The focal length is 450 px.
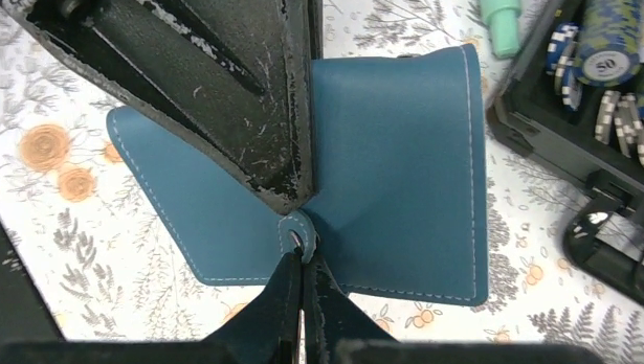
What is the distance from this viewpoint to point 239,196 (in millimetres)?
135

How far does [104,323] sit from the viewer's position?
318mm

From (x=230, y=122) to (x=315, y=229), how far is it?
41 millimetres

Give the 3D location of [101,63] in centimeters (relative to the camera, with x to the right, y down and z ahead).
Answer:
(-5.2, -2.8, 10.6)

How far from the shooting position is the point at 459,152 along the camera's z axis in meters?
0.115

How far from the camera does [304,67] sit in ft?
0.358

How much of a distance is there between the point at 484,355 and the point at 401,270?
101 mm

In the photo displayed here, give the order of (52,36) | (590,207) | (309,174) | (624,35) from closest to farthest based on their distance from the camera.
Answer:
(52,36), (309,174), (624,35), (590,207)

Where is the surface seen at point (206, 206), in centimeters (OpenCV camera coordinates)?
(-3.6, 0.8, 14.1)

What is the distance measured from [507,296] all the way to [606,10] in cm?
21.9

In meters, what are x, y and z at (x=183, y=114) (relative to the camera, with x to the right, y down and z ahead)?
(-0.036, -0.017, 0.117)

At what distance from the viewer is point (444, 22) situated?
41.1cm

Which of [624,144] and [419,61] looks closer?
[419,61]

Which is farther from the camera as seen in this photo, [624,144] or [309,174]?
[624,144]

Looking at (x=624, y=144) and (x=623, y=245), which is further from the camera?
(x=623, y=245)

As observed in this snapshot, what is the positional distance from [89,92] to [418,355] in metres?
0.395

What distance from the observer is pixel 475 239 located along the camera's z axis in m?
0.123

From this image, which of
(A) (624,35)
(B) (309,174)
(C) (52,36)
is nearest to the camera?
(C) (52,36)

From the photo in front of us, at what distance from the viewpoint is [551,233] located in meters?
0.368

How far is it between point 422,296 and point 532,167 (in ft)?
0.951

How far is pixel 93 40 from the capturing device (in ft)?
0.353

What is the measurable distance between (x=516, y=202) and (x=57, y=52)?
351 millimetres

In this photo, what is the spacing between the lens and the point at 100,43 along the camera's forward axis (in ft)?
0.356
